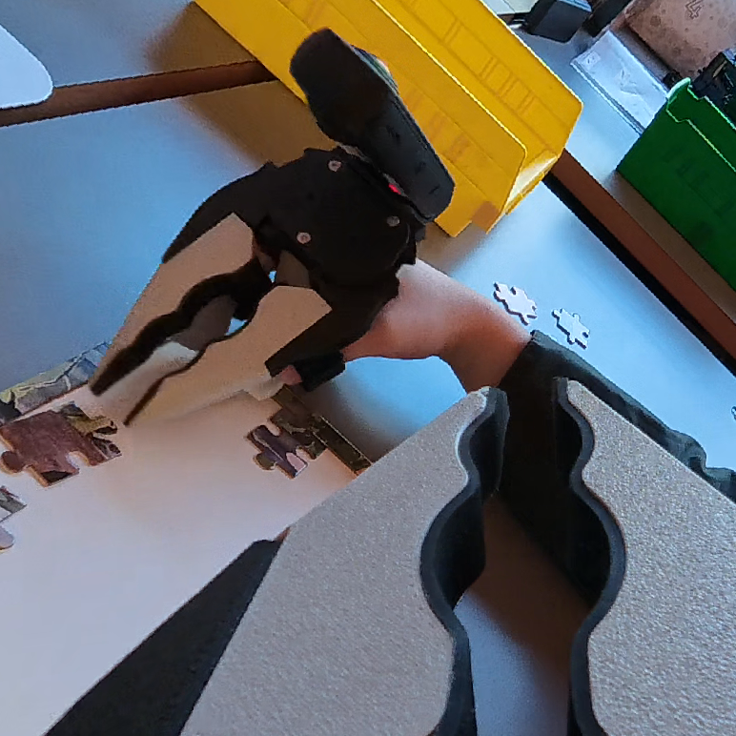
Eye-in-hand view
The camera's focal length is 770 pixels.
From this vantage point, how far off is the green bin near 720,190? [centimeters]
89.6 centimeters
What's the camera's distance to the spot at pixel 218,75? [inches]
25.4 inches
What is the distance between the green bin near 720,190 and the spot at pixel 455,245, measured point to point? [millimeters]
440 millimeters
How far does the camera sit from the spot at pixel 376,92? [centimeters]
31.4 centimeters
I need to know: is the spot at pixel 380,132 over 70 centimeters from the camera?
No
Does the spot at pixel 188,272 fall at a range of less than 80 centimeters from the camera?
Yes
